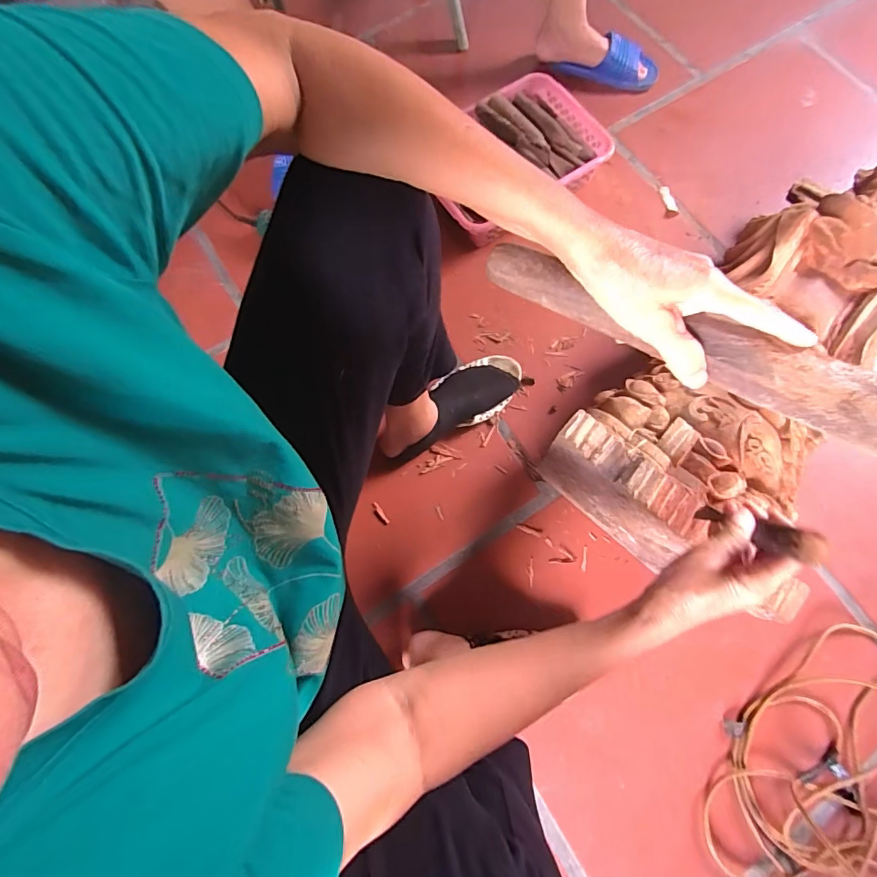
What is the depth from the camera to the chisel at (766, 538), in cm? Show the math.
Opposite edges: (696, 512), (822, 555)
True span parallel to the image plane ≈ 11.7 cm
Span in the image = √((822 - 696)² + (555 - 512)²) = 133 px
Focal length ≈ 450 px
Depth = focal length · true span / span in the image = 450 · 11.7 / 133 = 39.6 cm
